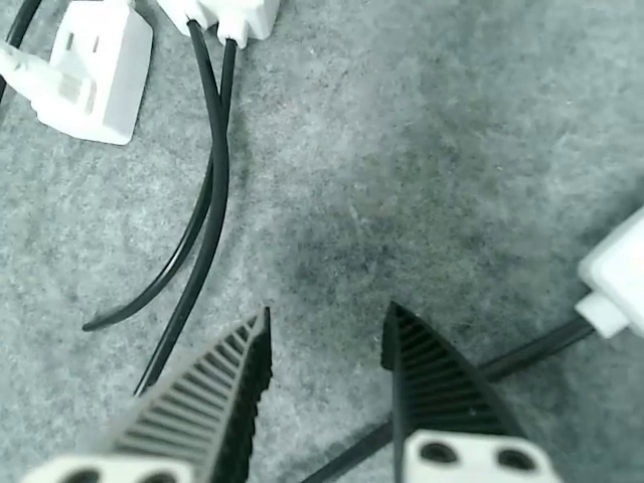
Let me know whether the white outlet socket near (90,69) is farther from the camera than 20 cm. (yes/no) no
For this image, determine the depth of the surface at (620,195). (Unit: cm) 13.5 cm
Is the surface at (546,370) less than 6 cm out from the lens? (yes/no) no
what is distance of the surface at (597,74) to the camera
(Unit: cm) 14.1 cm
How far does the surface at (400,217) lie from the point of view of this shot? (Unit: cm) 15.0 cm
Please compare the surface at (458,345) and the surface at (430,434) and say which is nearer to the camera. the surface at (430,434)
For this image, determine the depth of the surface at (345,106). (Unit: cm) 15.9 cm
